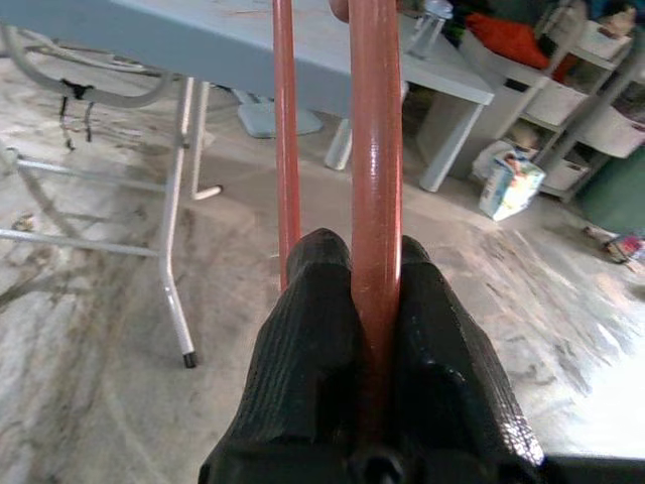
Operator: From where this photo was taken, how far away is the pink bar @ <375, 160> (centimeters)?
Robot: 7 cm
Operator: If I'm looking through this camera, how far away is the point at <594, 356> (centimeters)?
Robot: 130 cm
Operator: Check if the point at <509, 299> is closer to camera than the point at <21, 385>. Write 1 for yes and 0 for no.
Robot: 0
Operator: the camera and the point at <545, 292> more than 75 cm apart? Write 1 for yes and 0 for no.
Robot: 1
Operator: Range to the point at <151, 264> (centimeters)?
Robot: 99 cm
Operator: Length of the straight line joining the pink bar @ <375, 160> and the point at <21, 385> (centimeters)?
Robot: 92 cm
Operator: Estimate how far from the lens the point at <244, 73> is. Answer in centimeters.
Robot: 32 cm
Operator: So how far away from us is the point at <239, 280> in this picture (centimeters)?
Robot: 102 cm
